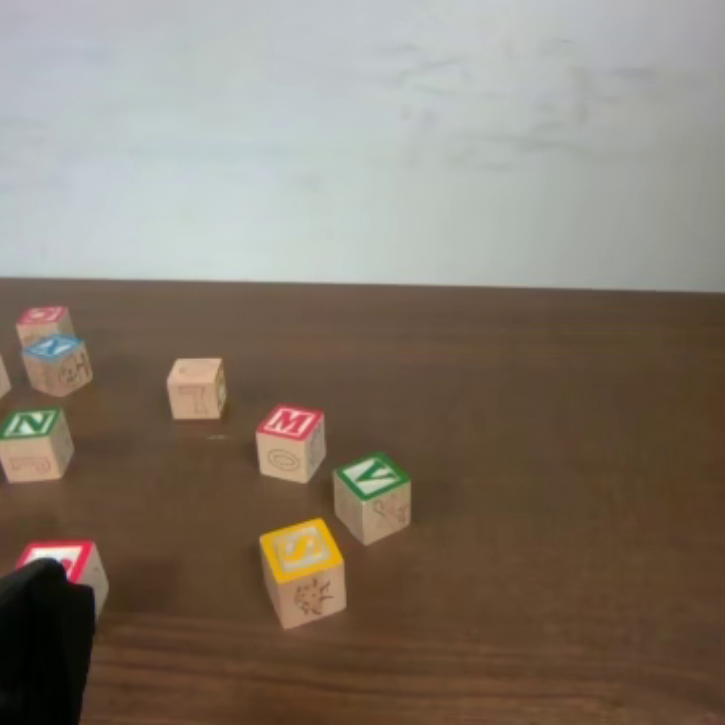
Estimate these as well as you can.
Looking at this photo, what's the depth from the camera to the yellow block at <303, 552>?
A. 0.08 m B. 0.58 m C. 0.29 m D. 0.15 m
C
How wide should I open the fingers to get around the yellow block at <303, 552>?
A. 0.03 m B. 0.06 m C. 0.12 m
A
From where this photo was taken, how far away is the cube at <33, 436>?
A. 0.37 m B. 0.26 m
A
